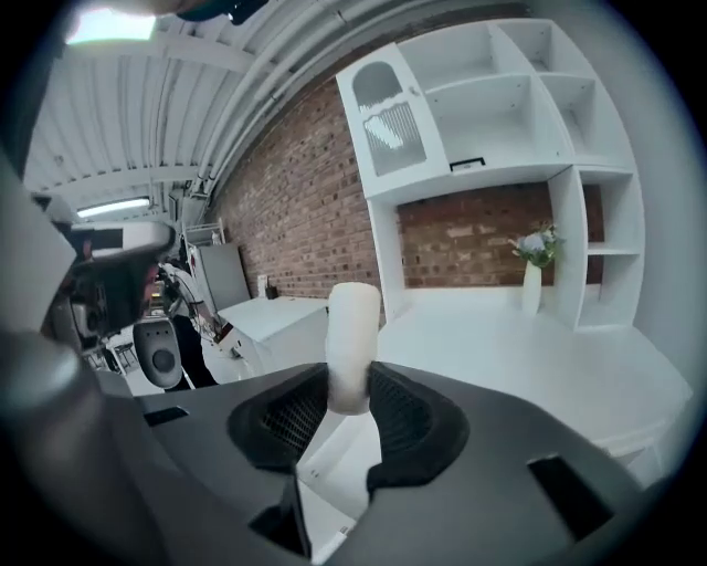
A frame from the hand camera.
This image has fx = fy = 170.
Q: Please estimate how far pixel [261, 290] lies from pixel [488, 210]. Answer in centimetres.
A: 201
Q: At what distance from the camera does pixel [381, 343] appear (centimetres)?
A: 54
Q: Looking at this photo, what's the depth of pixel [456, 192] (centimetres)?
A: 63
